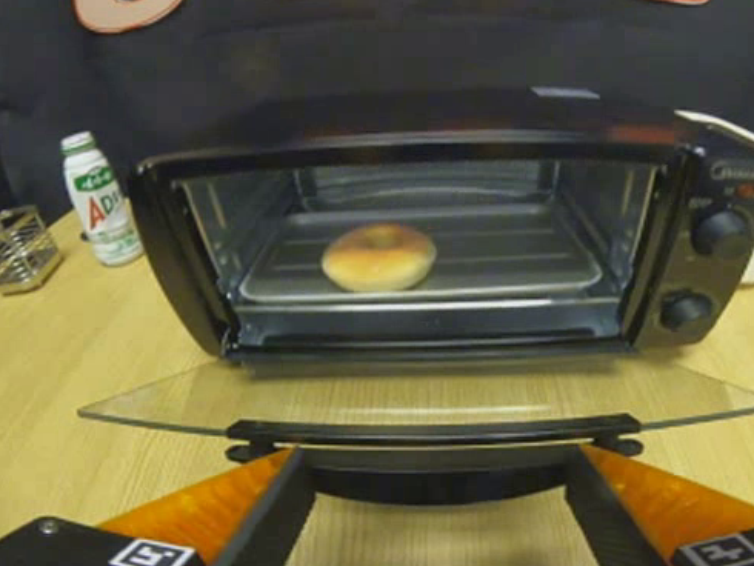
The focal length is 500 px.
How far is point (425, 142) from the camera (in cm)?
24.6
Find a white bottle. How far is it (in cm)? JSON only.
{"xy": [102, 199], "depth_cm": 47.1}
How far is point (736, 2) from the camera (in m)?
0.70
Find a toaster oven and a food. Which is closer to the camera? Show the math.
Toaster oven: pixel (451, 236), depth ≈ 39.6 cm
Food: pixel (379, 259), depth ≈ 31.7 cm
Compare the depths: 31.7 < 39.6
Closer: food
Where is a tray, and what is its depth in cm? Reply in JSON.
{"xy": [507, 271], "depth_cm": 34.1}
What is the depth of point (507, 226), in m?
0.41
